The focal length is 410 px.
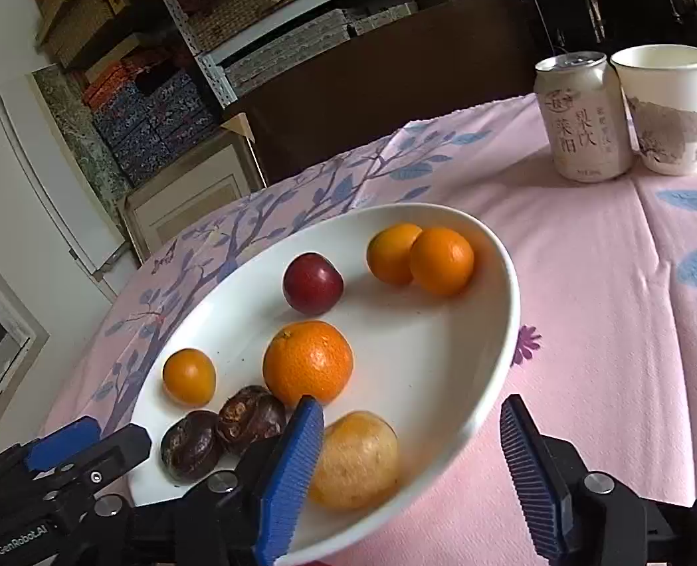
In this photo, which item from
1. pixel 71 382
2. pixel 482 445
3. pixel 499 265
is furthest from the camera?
pixel 71 382

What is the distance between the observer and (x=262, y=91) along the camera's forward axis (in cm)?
109.0

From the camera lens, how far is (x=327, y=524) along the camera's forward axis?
146 mm

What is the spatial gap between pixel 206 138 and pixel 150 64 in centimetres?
55.0

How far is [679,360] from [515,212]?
165 mm

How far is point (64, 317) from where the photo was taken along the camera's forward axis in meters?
1.163

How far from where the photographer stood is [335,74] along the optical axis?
101.2 centimetres

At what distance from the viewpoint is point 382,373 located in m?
0.209

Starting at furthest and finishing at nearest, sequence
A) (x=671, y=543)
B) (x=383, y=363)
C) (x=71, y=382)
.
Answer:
(x=71, y=382), (x=383, y=363), (x=671, y=543)

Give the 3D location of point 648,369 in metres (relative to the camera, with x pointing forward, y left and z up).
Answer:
(0.136, -0.125, -0.036)

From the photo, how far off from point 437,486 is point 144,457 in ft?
0.453

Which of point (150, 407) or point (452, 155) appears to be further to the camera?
point (452, 155)

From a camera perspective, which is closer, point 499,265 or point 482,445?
point 482,445

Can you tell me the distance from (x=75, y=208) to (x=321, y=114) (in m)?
0.969

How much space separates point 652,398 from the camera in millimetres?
125

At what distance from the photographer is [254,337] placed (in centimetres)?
29.6

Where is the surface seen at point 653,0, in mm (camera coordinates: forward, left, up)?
(1341, -1544, 1591)

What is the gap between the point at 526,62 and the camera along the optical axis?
85.0 centimetres

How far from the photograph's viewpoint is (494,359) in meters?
0.145

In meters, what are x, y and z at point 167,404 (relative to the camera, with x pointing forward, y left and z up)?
(0.261, 0.131, -0.083)

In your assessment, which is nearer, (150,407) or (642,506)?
(642,506)

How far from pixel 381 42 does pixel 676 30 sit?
180.2 centimetres

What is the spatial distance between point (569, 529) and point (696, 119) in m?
0.265
